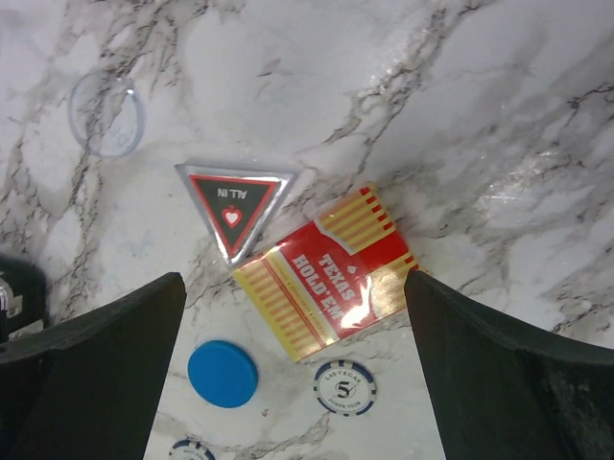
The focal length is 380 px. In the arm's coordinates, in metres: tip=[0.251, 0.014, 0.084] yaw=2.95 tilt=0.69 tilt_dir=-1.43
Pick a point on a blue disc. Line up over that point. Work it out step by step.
Blue disc: pixel (223, 374)
Where the gripper would land: (323, 247)
Gap right in the picture ≈ -0.074 m
Gap up in the picture ≈ -0.098 m
Picture right, in the arm's axes = (cos(yaw), sin(yaw)) = (cos(2.95), sin(2.95)) = (-0.982, 0.190)
Picture up, in the arm's axes = (-sin(yaw), cos(yaw)) = (-0.190, -0.982)
Move = gap right × picture right + gap up × picture up = -0.074 × (-0.982, 0.190) + (-0.098) × (-0.190, -0.982) = (0.091, 0.082) m
Target = tip + move = (0.251, 0.014) + (0.091, 0.082) = (0.342, 0.096) m
Length of the move = √(0.091² + 0.082²) = 0.122 m
Lined up already (within 0.02 m)? 0.122 ≥ 0.02, so no
